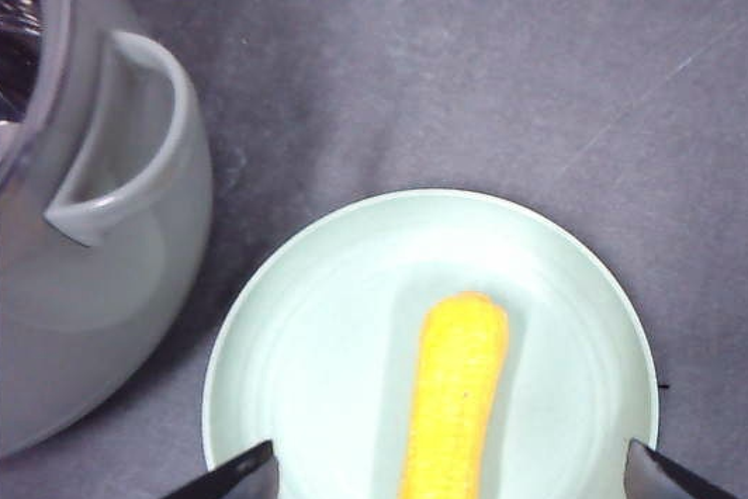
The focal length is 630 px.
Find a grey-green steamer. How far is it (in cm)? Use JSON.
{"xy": [90, 238], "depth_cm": 21.8}
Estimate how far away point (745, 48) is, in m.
0.35
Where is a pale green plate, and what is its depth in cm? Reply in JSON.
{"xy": [301, 336], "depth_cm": 30.9}
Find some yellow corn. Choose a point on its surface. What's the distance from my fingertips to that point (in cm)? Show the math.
Where the fingertips would meet: at (452, 456), depth ≈ 13.4 cm
Yellow corn: at (450, 442), depth ≈ 26.0 cm
Ahead = object depth - fingertip depth = 26.0 - 13.4 = 12.6 cm
Right of the fingertips ≈ -0.1 cm
Down from the fingertips ≈ 1.9 cm
Total distance = √(ahead² + right² + down²) = √(12.6² + (-0.1)² + 1.9²) = 12.7 cm
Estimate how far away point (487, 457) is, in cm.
29.4
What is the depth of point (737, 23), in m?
0.36
